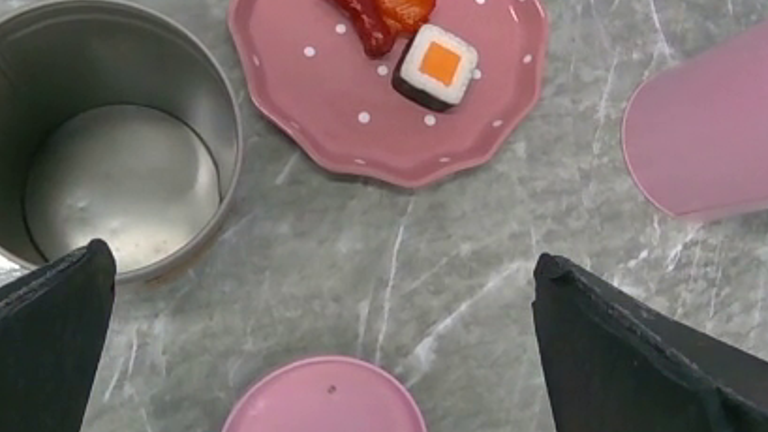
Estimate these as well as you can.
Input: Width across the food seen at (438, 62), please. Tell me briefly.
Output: About 4.2 cm.
